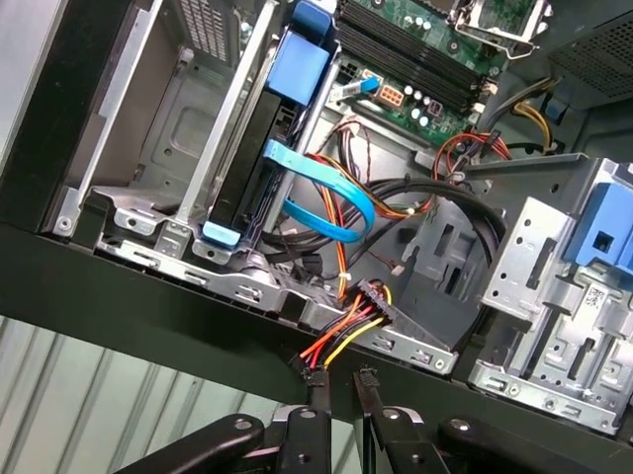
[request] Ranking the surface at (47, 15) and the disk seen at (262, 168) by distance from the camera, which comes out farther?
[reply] The surface at (47, 15)
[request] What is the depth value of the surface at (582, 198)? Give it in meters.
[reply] 0.211 m
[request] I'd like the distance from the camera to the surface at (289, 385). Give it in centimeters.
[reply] 17.6 cm
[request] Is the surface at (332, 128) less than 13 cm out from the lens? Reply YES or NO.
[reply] NO
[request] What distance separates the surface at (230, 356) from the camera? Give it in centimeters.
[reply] 17.1 cm
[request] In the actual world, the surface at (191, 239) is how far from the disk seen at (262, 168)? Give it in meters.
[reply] 0.046 m
